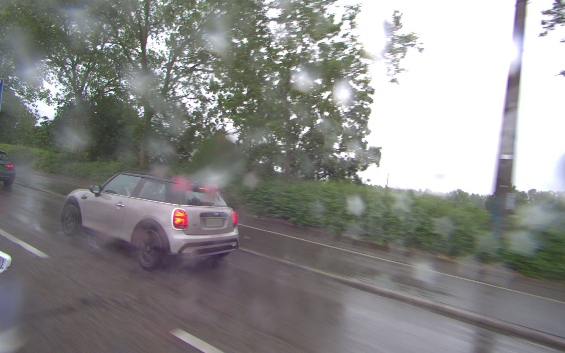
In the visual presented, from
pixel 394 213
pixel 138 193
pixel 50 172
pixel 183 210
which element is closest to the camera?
pixel 183 210

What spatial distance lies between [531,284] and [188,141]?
15051 millimetres

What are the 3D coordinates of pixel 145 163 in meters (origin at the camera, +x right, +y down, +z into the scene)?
(-8.36, -1.21, 17.61)

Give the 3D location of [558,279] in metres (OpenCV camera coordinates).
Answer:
(6.52, 2.17, 6.88)

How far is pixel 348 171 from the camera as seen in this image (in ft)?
59.1

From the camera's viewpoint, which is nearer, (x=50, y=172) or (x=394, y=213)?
(x=394, y=213)

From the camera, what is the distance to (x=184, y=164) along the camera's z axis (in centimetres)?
1582

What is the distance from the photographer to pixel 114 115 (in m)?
20.4

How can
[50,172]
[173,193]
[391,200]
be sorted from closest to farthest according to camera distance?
1. [173,193]
2. [391,200]
3. [50,172]

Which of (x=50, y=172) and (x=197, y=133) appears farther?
(x=50, y=172)

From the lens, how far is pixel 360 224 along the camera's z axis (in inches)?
367

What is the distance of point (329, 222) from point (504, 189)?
16.3 feet

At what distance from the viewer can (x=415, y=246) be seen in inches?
341

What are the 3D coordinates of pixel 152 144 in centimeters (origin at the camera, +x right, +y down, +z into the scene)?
(-754, -220, 1670)

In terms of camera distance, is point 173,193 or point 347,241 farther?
point 347,241

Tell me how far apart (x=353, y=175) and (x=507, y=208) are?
1060 cm

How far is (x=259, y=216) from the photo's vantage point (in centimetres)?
1144

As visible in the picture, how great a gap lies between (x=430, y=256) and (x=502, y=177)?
2838 mm

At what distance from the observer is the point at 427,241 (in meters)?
8.22

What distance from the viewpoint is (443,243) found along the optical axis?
319 inches

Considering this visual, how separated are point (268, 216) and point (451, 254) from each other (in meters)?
6.13

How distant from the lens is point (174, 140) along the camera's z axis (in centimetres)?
1674

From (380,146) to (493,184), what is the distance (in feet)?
44.1
